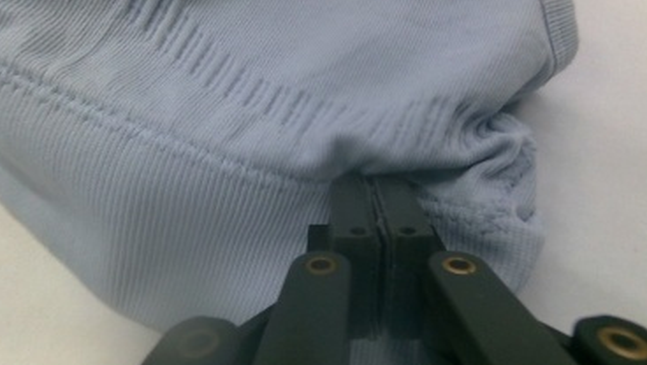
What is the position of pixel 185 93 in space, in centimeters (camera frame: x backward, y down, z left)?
(-10.3, -2.4, 3.7)

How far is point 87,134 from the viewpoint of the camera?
0.318 feet

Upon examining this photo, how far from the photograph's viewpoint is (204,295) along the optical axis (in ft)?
0.306

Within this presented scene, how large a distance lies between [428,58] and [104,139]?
0.277 ft

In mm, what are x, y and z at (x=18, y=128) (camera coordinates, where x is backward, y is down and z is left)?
(-101, -14, 80)

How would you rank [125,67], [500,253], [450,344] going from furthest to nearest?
[125,67] > [500,253] > [450,344]

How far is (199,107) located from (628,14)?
18.0cm

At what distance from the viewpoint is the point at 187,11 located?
11.6 cm

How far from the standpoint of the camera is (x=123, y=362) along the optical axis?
0.104m

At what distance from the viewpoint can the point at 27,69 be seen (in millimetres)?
104

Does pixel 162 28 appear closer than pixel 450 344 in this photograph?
No

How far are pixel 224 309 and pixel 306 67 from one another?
0.213ft

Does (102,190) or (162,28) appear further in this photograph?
(162,28)

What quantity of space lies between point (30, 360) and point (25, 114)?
0.219 feet

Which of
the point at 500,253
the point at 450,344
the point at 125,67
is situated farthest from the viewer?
the point at 125,67

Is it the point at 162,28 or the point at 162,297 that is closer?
the point at 162,297

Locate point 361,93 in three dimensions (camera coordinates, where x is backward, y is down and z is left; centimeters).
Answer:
(-9.8, -2.3, -1.0)

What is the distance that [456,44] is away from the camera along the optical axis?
0.097 m

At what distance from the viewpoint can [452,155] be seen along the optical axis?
0.293 feet

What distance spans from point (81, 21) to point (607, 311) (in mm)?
172

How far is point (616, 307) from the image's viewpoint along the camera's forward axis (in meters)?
0.100

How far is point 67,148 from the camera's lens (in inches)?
3.82

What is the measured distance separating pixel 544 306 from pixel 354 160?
6.3 centimetres
